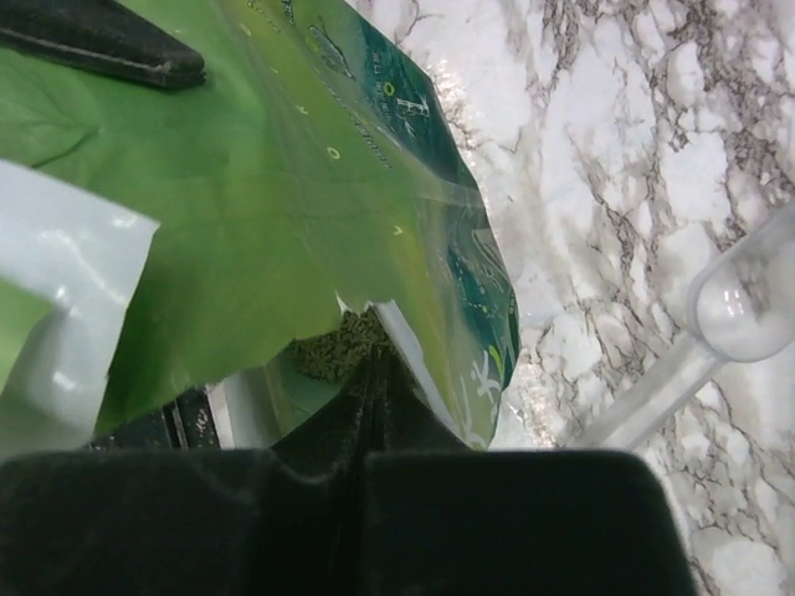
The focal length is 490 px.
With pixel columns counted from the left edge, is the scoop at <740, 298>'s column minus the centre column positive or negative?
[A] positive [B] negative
A
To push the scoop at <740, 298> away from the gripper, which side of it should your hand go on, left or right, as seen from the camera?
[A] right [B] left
B
